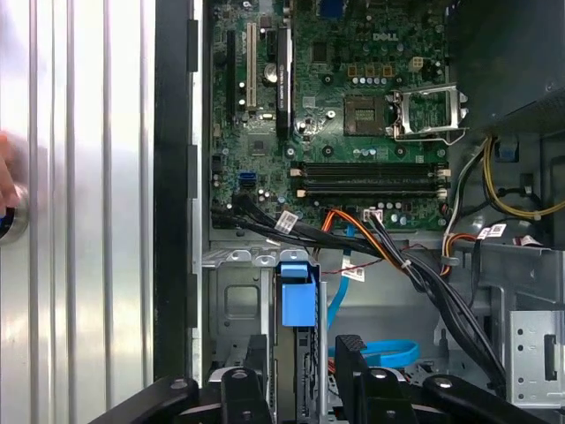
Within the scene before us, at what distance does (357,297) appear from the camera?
37.8 centimetres

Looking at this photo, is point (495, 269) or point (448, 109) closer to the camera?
point (495, 269)

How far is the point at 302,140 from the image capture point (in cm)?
36.3

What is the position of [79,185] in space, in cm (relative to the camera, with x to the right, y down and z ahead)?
(-21.8, -3.3, 37.7)

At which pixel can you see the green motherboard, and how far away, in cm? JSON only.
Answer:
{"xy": [327, 146], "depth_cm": 36.2}

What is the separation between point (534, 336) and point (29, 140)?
1.591 feet

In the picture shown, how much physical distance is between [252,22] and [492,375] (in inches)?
15.05

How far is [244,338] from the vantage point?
371 millimetres

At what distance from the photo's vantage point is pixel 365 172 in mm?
354

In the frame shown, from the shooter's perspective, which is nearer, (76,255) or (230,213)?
(230,213)

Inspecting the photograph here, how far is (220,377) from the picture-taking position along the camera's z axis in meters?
0.11

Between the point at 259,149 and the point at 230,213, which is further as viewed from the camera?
the point at 259,149

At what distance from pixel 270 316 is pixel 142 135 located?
262mm

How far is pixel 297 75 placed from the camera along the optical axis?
36.5cm

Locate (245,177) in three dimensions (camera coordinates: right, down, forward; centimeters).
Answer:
(-3.5, -3.8, 35.4)

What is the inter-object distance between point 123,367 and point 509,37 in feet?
1.57

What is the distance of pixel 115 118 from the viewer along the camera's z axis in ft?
1.24

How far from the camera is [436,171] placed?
350mm
